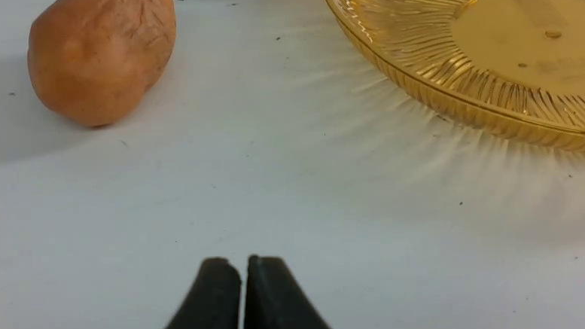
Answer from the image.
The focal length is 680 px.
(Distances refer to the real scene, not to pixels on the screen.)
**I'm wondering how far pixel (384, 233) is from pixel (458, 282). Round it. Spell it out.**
Three centimetres.

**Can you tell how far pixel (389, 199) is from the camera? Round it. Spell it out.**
Thirty centimetres.

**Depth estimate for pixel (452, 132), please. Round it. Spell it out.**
Thirty-three centimetres.

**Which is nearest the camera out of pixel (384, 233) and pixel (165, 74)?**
Pixel (384, 233).

